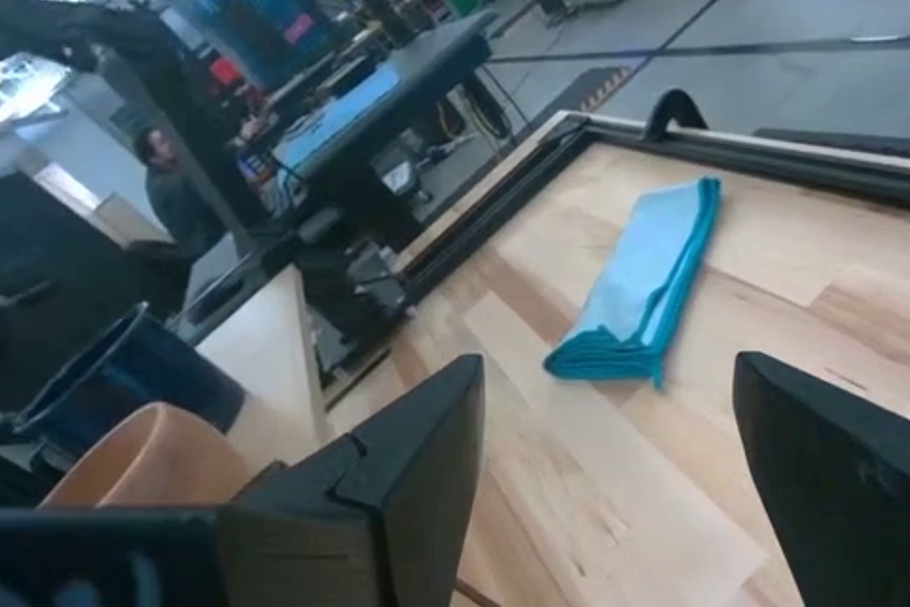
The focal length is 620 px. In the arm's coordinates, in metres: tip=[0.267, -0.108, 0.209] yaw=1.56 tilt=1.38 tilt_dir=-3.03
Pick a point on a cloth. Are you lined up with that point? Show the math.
Cloth: pixel (617, 340)
Spot straight below the gripper: below the picture
Offset right in the picture ≈ -0.079 m
Offset up in the picture ≈ 0.262 m
Picture right, in the arm's axes = (cos(yaw), sin(yaw)) = (cos(1.56), sin(1.56)) = (0.011, 1.000)
Picture up, in the arm's axes = (-sin(yaw), cos(yaw)) = (-1.000, 0.011)
Move = offset right * picture right + offset up * picture up = -0.079 * (0.011, 1.000) + 0.262 * (-1.000, 0.011) = (-0.263, -0.076) m
Target = tip + move = (0.267, -0.108) + (-0.263, -0.076) = (0.004, -0.184) m
Length of the move = sqrt((-0.263)^2 + (-0.076)^2) = 0.274 m
Lined up (within 0.02 m)? 0.274 >= 0.02, so no
